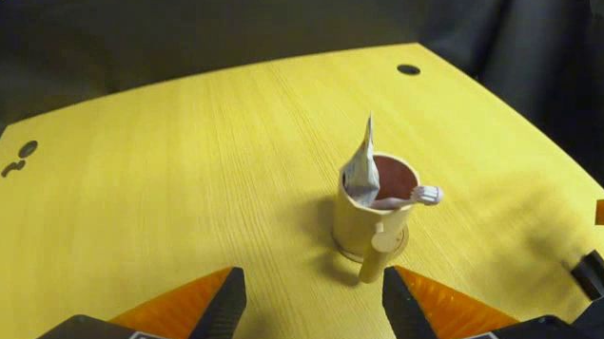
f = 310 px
Quick one: depth of the tan cup @ [365, 223]?
a: 9.9 in
b: 7.0 in
c: 13.8 in
d: 5.0 in
a
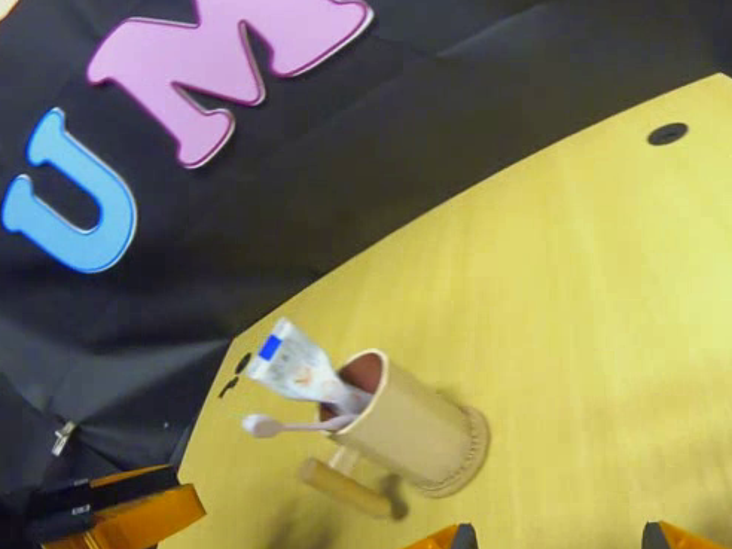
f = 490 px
Quick one: depth of pixel [302, 183]?
a: 197.5 in
b: 30.0 in
c: 105.3 in
d: 56.2 in
b
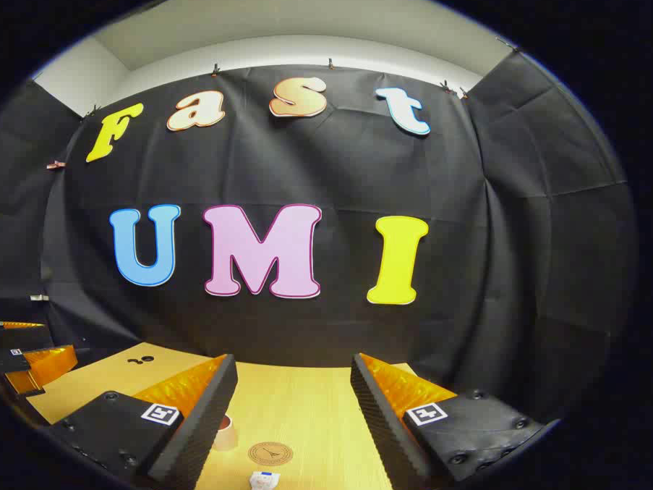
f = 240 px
Quick one: depth of pixel [309, 93]?
a: 26.0 in
b: 7.7 in
c: 47.9 in
d: 14.1 in
a
